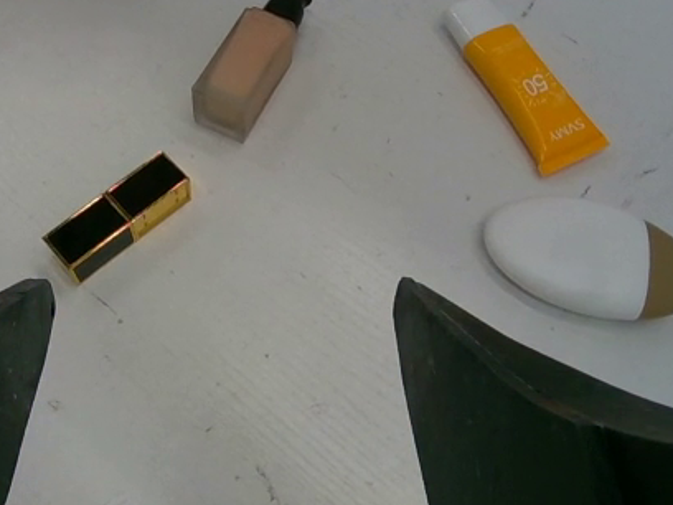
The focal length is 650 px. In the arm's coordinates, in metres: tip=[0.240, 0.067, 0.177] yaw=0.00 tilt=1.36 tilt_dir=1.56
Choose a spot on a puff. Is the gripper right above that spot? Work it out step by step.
Puff: at (586, 259)
Where the gripper would land: (217, 424)
Error right in the image ~ 0.176 m
Error up in the image ~ 0.075 m
Image right, in the arm's axes = (cos(yaw), sin(yaw)) = (cos(0.00), sin(0.00)) = (1.000, 0.000)
Image up, in the arm's axes = (-sin(yaw), cos(yaw)) = (0.000, 1.000)
Move = error right * image right + error up * image up = 0.176 * (1.000, 0.000) + 0.075 * (0.000, 1.000) = (0.176, 0.075) m
Goal = tip + move = (0.240, 0.067) + (0.176, 0.075) = (0.416, 0.142) m
Distance to move = sqrt(0.176**2 + 0.075**2) = 0.191 m
Lined up (within 0.02 m)? 0.191 >= 0.02, so no
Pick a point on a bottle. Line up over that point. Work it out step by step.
Bottle: at (249, 68)
Where the gripper would land: (217, 424)
Error right in the image ~ 0.012 m
Error up in the image ~ 0.178 m
Image right, in the arm's axes = (cos(yaw), sin(yaw)) = (cos(0.00), sin(0.00)) = (1.000, 0.000)
Image up, in the arm's axes = (-sin(yaw), cos(yaw)) = (0.000, 1.000)
Move = error right * image right + error up * image up = 0.012 * (1.000, 0.000) + 0.178 * (0.000, 1.000) = (0.012, 0.178) m
Goal = tip + move = (0.240, 0.067) + (0.012, 0.178) = (0.252, 0.245) m
Distance to move = sqrt(0.012**2 + 0.178**2) = 0.178 m
Already lined up (within 0.02 m)? 0.178 >= 0.02, so no
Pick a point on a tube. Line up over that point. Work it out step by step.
Tube: at (527, 104)
Where the gripper would land: (217, 424)
Error right in the image ~ 0.167 m
Error up in the image ~ 0.170 m
Image right, in the arm's axes = (cos(yaw), sin(yaw)) = (cos(0.00), sin(0.00)) = (1.000, 0.000)
Image up, in the arm's axes = (-sin(yaw), cos(yaw)) = (0.000, 1.000)
Move = error right * image right + error up * image up = 0.167 * (1.000, 0.000) + 0.170 * (0.000, 1.000) = (0.167, 0.170) m
Goal = tip + move = (0.240, 0.067) + (0.167, 0.170) = (0.407, 0.237) m
Distance to move = sqrt(0.167**2 + 0.170**2) = 0.238 m
Already lined up (within 0.02 m)? 0.238 >= 0.02, so no
